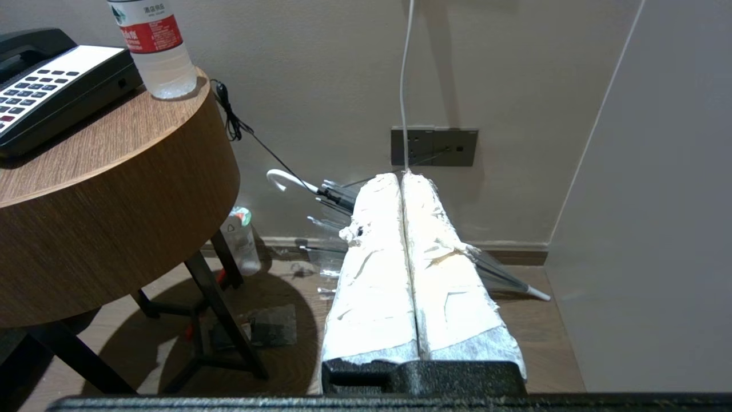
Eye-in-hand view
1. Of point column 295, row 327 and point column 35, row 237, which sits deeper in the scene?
point column 295, row 327
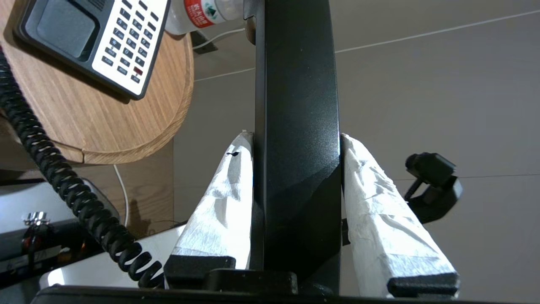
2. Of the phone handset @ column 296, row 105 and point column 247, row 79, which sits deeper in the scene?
point column 247, row 79
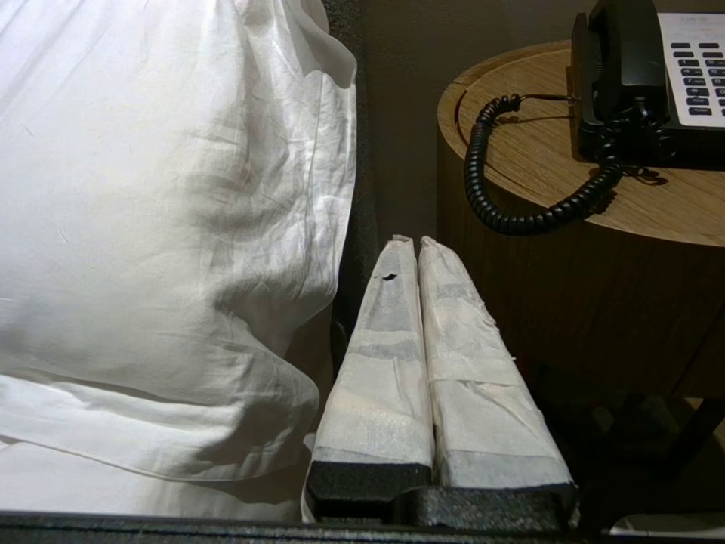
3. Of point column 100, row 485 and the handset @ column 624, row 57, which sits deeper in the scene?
the handset @ column 624, row 57
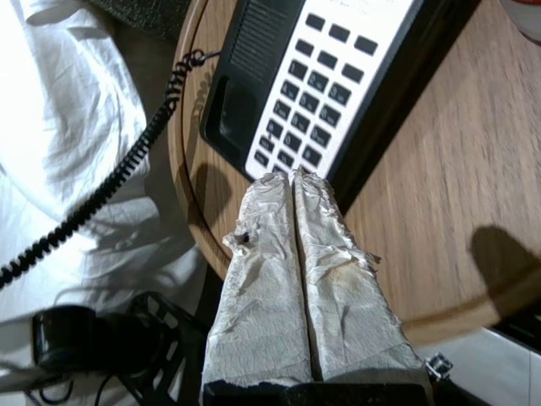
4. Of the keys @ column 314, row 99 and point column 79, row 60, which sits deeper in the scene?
point column 79, row 60
